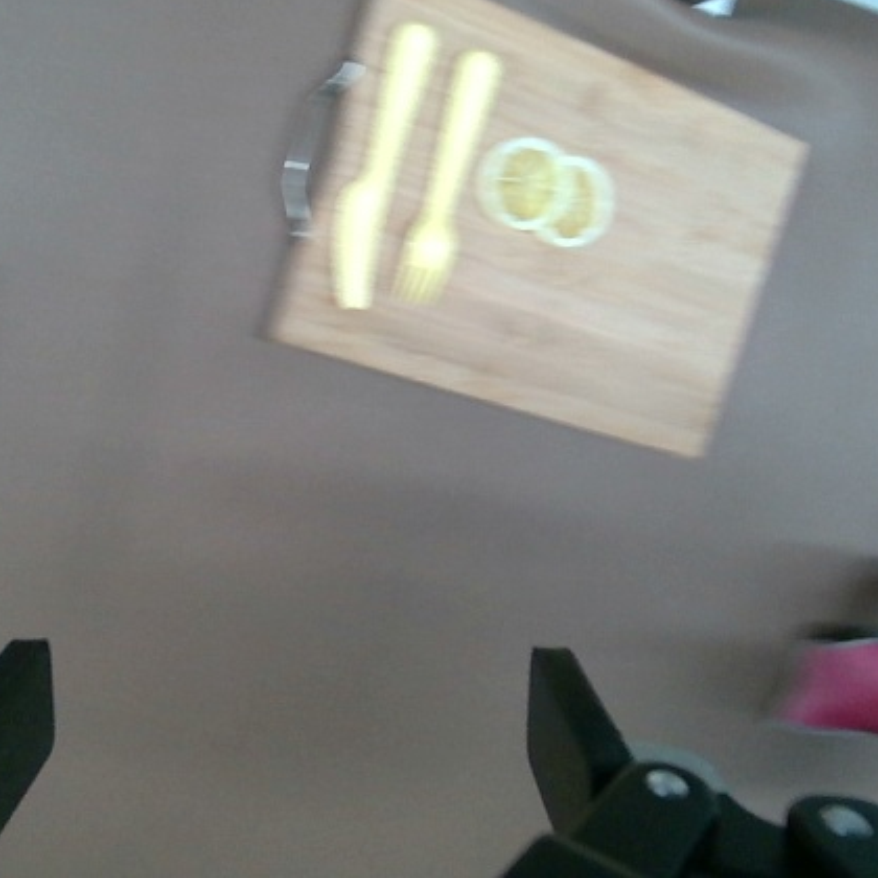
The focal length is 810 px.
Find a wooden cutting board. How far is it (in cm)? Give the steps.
Location: (613, 335)
Edges: (488, 399), (594, 49)
Apparent size = sqrt((594 - 488)^2 + (399 - 49)^2) = 366 px
True size ≈ 24.1 cm
Depth = focal length * true size / apparent size = 810 * 24.1 / 366 = 53.3 cm
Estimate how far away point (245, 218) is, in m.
0.494
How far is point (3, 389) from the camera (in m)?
0.472
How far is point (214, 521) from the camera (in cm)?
52.0
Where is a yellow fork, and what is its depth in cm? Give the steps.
Location: (431, 241)
Edges: (415, 303), (487, 54)
Apparent size = sqrt((487 - 415)^2 + (303 - 54)^2) = 259 px
True size ≈ 16.2 cm
Depth = focal length * true size / apparent size = 810 * 16.2 / 259 = 50.7 cm
